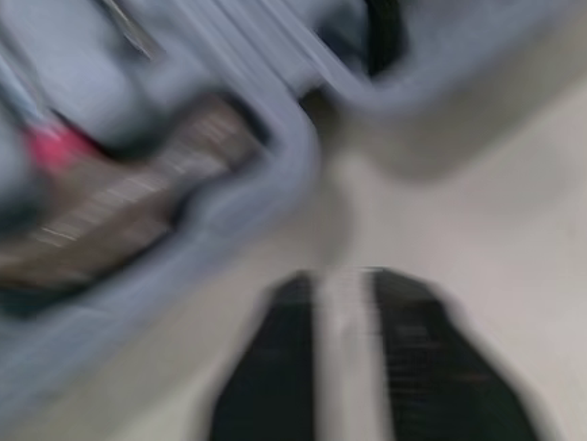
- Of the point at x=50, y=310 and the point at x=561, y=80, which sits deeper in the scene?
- The point at x=561, y=80
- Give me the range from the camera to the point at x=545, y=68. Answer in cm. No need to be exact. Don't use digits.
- Thirteen centimetres
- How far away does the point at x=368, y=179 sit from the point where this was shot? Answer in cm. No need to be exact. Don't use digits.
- Twelve centimetres
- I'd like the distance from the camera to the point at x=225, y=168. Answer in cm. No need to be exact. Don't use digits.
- Eleven centimetres
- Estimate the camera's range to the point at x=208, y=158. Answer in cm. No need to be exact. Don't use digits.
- Eleven centimetres
